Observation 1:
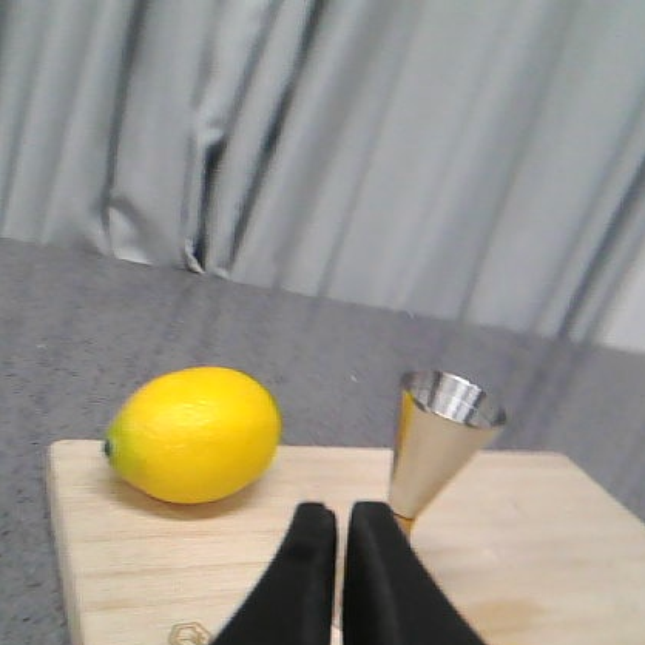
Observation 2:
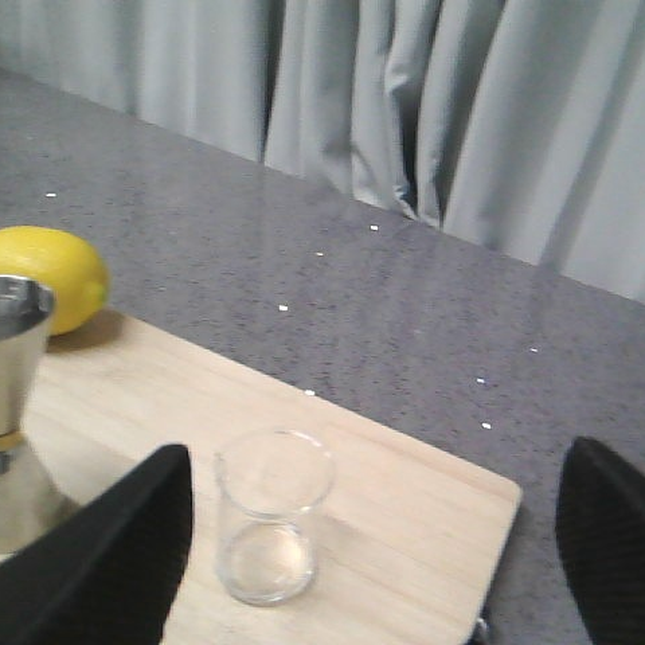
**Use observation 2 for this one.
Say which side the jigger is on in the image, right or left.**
left

